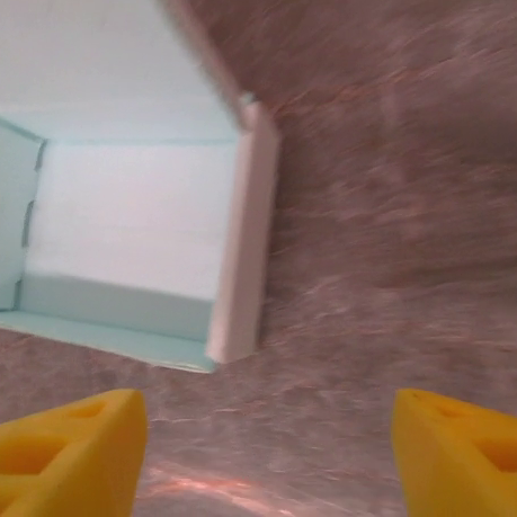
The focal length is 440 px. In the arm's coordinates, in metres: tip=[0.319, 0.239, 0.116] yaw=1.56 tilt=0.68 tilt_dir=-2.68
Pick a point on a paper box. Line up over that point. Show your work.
Paper box: at (110, 207)
Spot straight below the gripper: (350, 357)
Offset right in the picture ≈ -0.124 m
Offset up in the picture ≈ 0.073 m
Picture right, in the arm's axes = (cos(yaw), sin(yaw)) = (cos(1.56), sin(1.56)) = (0.011, 1.000)
Picture up, in the arm's axes = (-sin(yaw), cos(yaw)) = (-1.000, 0.011)
Move = offset right × picture right + offset up × picture up = -0.124 × (0.011, 1.000) + 0.073 × (-1.000, 0.011) = (-0.074, -0.123) m
New position = tip + move = (0.319, 0.239) + (-0.074, -0.123) = (0.245, 0.116) m
Distance to move = √((-0.074)² + (-0.123)²) = 0.144 m
Lined up already (within 0.02 m)? 0.144 ≥ 0.02, so no
